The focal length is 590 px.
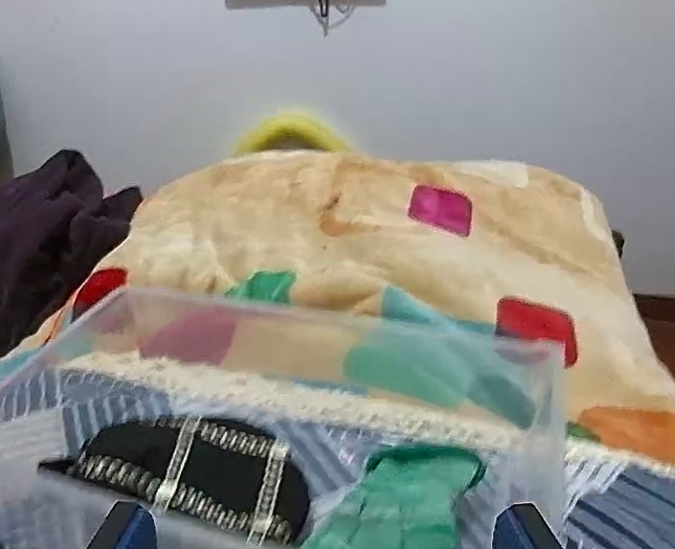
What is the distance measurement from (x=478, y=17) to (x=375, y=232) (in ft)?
3.16

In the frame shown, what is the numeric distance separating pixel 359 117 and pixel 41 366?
4.500ft

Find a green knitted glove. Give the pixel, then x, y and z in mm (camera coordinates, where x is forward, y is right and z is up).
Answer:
[396, 520], at (222, 24, -98)

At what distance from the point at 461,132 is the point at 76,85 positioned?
1.10 meters

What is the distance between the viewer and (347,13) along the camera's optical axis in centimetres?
142.8

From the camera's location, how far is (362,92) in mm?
1517

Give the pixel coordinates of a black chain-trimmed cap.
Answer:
(195, 472)

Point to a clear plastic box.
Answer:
(109, 348)

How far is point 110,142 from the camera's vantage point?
1.64m

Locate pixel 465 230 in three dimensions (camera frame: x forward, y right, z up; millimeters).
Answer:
(751, 164, 59)

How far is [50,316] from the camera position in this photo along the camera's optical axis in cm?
72.9

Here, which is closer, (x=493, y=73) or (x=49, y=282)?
(x=49, y=282)

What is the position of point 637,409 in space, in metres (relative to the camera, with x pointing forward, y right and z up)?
(0.462, 0.264, -0.109)

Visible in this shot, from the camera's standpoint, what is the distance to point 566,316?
1.936 ft

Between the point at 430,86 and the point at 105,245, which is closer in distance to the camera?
the point at 105,245

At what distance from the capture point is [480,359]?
29.2 centimetres

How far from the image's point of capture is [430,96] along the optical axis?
149.8cm

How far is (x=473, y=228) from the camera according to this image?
0.76 meters

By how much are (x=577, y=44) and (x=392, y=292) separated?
117.1 cm

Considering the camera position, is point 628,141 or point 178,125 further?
point 178,125
